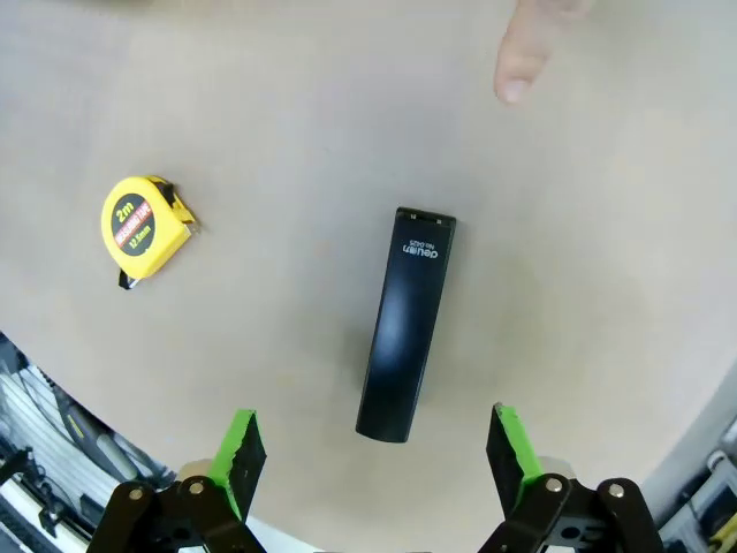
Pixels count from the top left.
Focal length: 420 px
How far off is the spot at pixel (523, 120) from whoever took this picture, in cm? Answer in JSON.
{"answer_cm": 20.1}
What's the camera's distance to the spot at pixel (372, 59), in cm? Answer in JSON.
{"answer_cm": 20.4}
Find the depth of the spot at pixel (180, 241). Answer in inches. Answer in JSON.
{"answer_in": 9.3}
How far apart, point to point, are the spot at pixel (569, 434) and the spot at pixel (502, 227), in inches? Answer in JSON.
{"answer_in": 5.8}
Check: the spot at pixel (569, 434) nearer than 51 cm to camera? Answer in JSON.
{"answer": true}
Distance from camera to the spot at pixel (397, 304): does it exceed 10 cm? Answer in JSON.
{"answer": true}
